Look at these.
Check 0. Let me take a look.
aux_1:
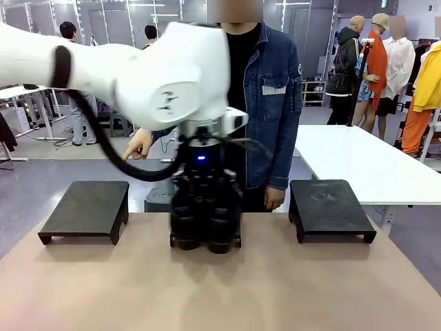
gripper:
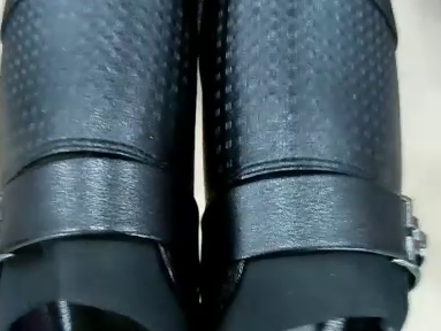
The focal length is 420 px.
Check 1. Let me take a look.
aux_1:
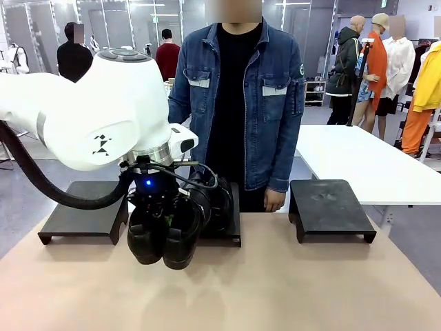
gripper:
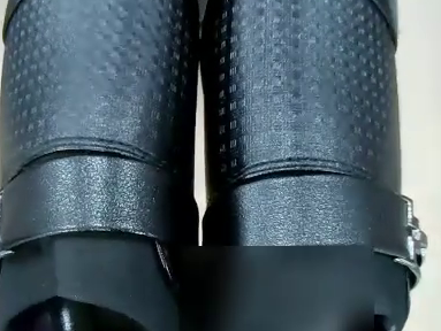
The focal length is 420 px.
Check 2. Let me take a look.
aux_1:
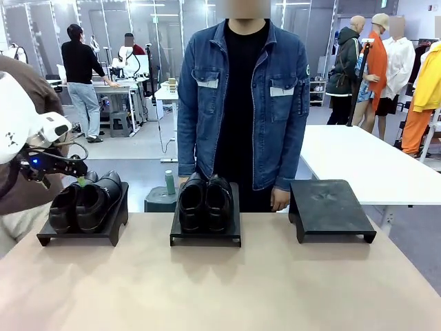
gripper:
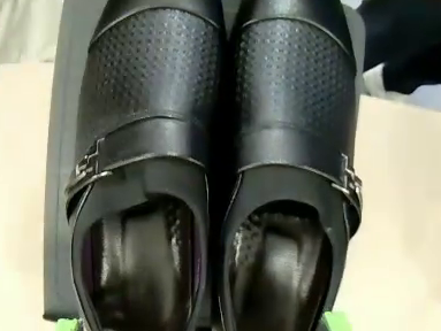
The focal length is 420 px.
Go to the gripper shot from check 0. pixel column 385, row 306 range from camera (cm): 10.0
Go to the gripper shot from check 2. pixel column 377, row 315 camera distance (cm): 36.3
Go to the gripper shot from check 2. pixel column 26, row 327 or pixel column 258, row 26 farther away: pixel column 26, row 327
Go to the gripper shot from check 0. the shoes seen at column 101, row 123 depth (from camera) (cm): 10.7
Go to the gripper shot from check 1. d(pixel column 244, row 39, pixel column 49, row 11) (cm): 6.0
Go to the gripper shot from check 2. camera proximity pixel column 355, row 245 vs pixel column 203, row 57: pixel column 203, row 57
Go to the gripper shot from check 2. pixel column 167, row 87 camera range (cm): 20.5
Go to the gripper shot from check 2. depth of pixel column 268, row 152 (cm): 19.8
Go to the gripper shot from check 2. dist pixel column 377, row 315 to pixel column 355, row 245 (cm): 7.3
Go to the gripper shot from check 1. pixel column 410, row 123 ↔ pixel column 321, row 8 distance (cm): 31.0
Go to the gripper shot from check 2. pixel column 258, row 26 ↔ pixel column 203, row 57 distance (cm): 3.9
